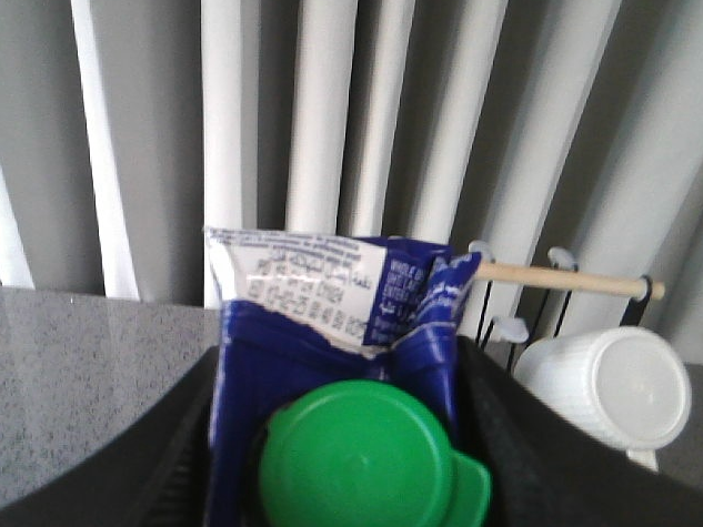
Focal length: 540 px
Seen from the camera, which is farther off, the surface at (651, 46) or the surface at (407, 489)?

the surface at (651, 46)

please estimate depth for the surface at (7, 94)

about 48.3 cm

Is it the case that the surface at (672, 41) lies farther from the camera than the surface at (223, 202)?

nope

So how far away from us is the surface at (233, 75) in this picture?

about 46.4 cm

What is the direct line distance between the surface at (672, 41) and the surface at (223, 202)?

about 41.9 cm

